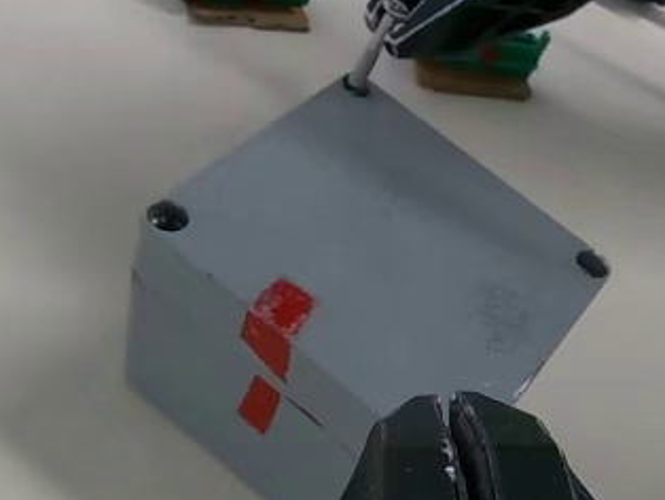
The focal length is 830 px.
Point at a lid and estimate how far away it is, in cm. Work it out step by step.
Pixel: (390, 242)
Endpoints: (222, 159), (523, 386)
Size in the image = sqrt((523 - 222)**2 + (386 - 159)**2) = 377 px
Physical size ~ 7.5 cm
Depth = focal length * physical size / size in the image = 830 * 7.5 / 377 = 16.5 cm
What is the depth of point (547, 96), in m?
0.310
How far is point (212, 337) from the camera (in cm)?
16.0
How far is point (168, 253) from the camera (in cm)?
15.2
